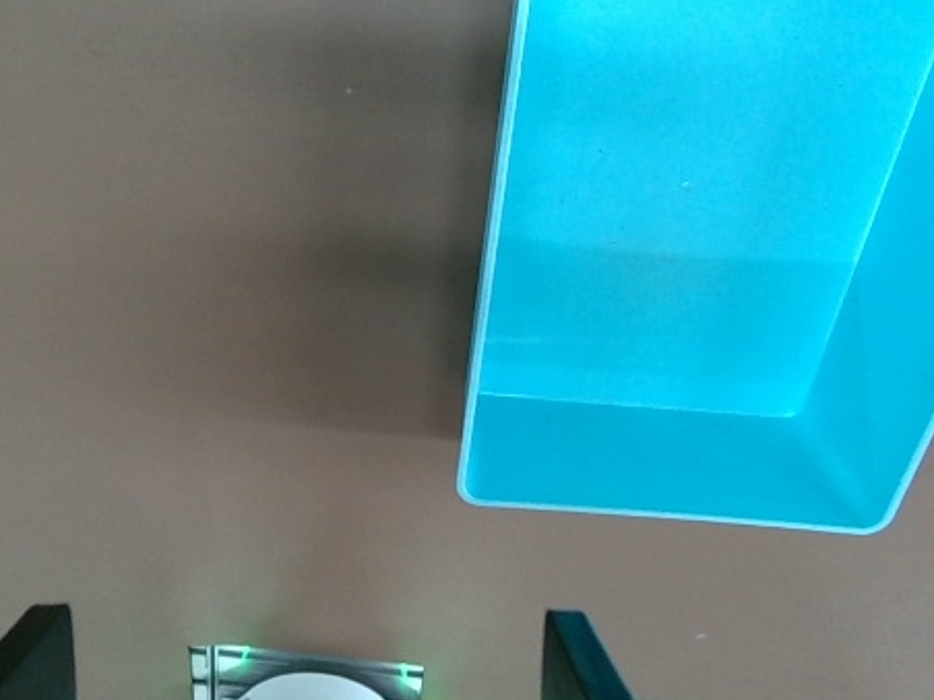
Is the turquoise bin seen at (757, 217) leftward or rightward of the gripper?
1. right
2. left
1

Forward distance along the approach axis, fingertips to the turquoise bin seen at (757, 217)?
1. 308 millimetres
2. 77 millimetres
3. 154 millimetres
1

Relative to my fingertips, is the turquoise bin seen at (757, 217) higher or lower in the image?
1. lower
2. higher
2

